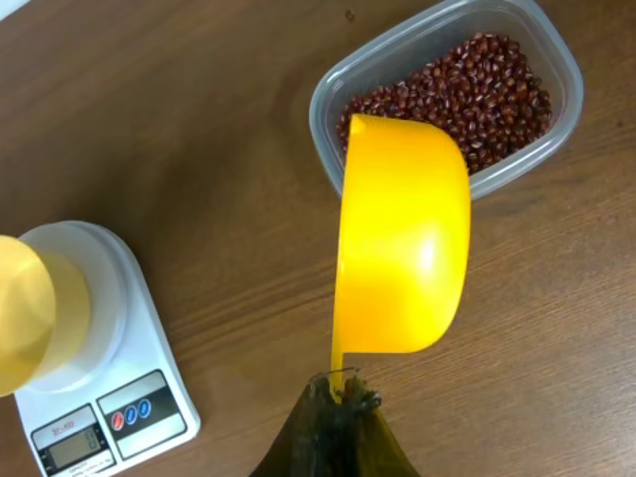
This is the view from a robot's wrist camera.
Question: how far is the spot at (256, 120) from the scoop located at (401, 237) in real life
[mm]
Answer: 323 mm

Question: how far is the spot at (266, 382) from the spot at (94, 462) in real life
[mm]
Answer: 165 mm

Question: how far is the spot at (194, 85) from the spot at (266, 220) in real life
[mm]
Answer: 151 mm

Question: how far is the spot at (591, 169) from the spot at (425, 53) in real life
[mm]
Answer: 146 mm

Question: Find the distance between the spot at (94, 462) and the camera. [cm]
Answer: 38.1 cm

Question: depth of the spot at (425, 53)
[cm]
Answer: 30.4 cm

